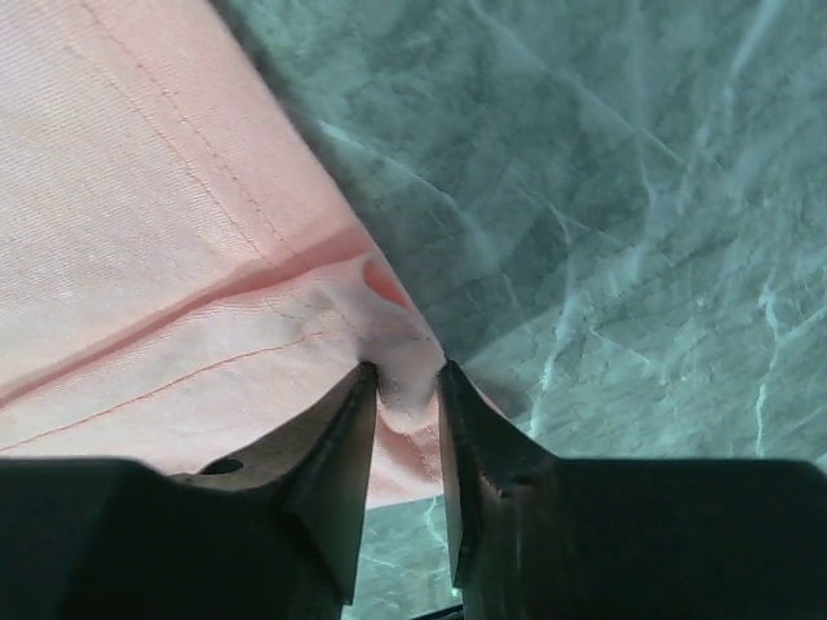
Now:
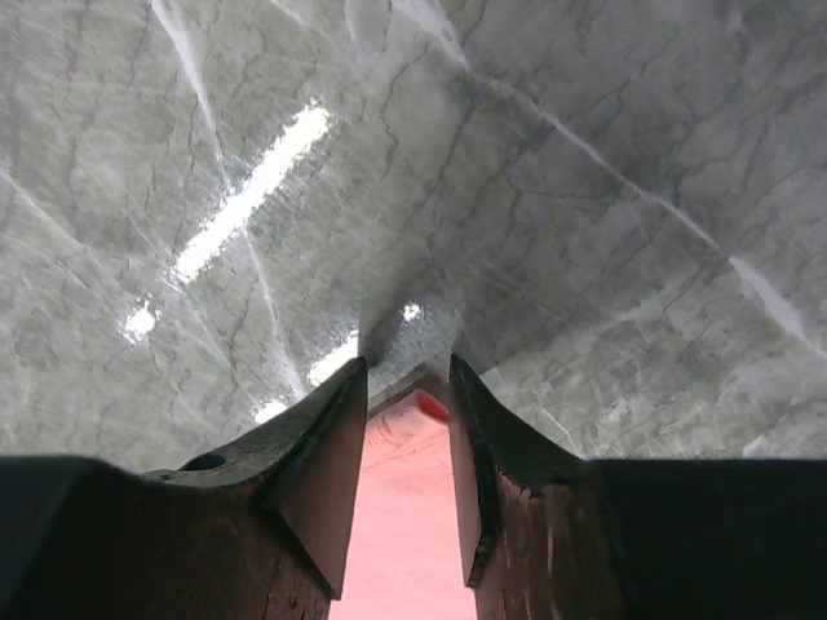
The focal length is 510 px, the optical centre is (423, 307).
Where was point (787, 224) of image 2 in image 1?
out of view
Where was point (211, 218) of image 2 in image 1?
out of view
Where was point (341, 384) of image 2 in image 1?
on the gripper
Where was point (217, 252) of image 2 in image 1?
out of view
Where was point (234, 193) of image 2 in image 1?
out of view
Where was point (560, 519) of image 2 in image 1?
on the gripper
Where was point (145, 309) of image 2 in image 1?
out of view
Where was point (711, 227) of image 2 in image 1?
out of view
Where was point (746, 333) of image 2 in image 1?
out of view
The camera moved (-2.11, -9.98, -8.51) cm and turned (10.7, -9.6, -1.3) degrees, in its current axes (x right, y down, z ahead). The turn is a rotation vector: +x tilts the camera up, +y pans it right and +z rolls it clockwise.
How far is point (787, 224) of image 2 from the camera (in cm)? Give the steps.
Same point in image 1: out of view, so can't triangulate
Estimated depth ≈ 11.7 cm
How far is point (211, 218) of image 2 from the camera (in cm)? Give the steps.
Same point in image 1: out of view, so can't triangulate
Estimated depth ≈ 13.1 cm
